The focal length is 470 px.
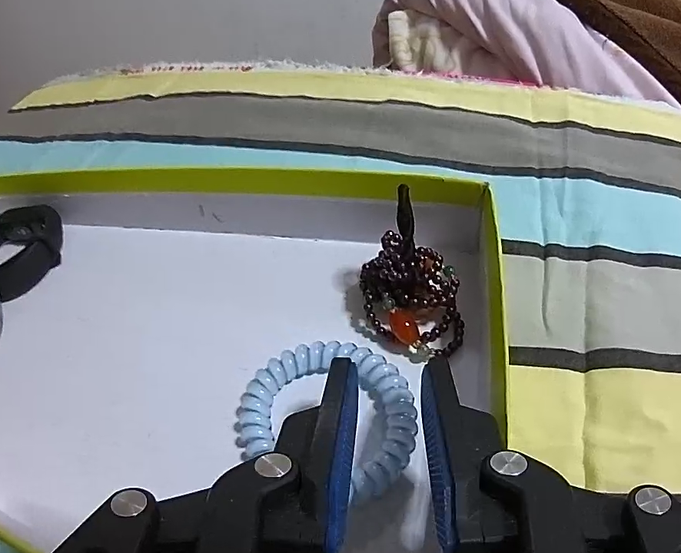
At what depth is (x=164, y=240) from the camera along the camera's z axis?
204 mm

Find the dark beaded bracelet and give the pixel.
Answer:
[410,289]

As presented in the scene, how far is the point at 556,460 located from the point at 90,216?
0.742ft

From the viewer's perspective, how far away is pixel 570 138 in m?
0.225

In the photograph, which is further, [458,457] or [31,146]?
[31,146]

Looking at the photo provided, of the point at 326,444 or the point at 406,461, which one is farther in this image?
the point at 406,461

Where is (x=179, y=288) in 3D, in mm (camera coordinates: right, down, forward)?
(-66, 5, 185)

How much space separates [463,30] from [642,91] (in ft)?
0.713

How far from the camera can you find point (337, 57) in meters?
1.202

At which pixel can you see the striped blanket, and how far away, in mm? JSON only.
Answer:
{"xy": [620, 393], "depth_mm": 131}

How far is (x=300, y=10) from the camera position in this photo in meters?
1.082

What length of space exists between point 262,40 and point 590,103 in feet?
3.535

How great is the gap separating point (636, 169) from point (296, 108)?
0.196m

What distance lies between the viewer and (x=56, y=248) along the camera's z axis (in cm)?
19.6

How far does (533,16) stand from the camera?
387 millimetres

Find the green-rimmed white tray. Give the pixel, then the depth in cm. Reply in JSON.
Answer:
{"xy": [493, 278], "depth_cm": 13.8}

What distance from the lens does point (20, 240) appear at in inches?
8.43

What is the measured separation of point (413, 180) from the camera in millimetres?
168

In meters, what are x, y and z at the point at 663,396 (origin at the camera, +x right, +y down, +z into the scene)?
(0.105, 0.041, 0.125)

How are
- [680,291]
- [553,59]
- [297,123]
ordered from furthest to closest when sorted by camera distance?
1. [553,59]
2. [297,123]
3. [680,291]
